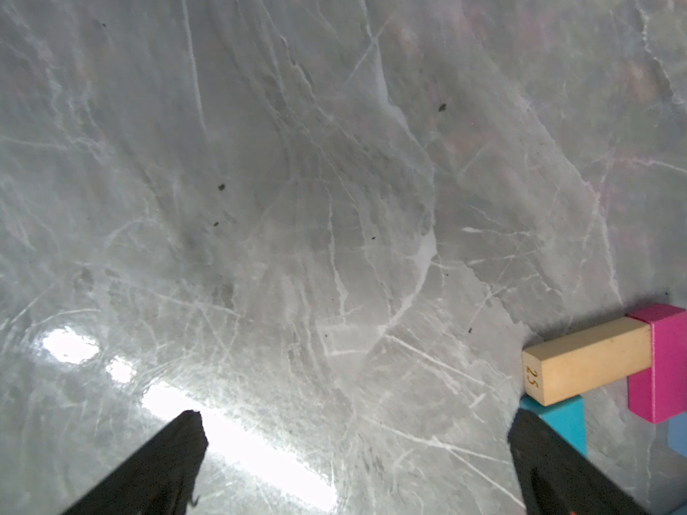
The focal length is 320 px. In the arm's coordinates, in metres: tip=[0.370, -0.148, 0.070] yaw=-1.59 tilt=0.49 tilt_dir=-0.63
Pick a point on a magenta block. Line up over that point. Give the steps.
Magenta block: pixel (657, 387)
Going straight down, the gripper lands at: (330, 350)
Gap right in the image ≈ 0.189 m
Gap up in the image ≈ -0.035 m
Image right, in the arm's axes = (cos(yaw), sin(yaw)) = (cos(-1.59), sin(-1.59)) = (-0.019, -1.000)
Image up, in the arm's axes = (-sin(yaw), cos(yaw)) = (1.000, -0.019)
Move = gap right × image right + gap up × image up = 0.189 × (-0.019, -1.000) + (-0.035) × (1.000, -0.019) = (-0.039, -0.188) m
Target = tip + move = (0.370, -0.148) + (-0.039, -0.188) = (0.331, -0.336) m
Length of the move = √((-0.039)² + (-0.188)²) = 0.192 m
Lined up already (within 0.02 m)? 0.192 ≥ 0.02, so no
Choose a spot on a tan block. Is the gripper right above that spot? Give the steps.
Tan block: pixel (571, 365)
Going straight down, the gripper lands at: (330, 350)
Gap right in the image ≈ 0.125 m
Gap up in the image ≈ -0.017 m
Image right, in the arm's axes = (cos(yaw), sin(yaw)) = (cos(-1.59), sin(-1.59)) = (-0.019, -1.000)
Image up, in the arm's axes = (-sin(yaw), cos(yaw)) = (1.000, -0.019)
Move = gap right × image right + gap up × image up = 0.125 × (-0.019, -1.000) + (-0.017) × (1.000, -0.019) = (-0.019, -0.125) m
Target = tip + move = (0.370, -0.148) + (-0.019, -0.125) = (0.351, -0.273) m
Length of the move = √((-0.019)² + (-0.125)²) = 0.126 m
Lined up (within 0.02 m)? 0.126 ≥ 0.02, so no
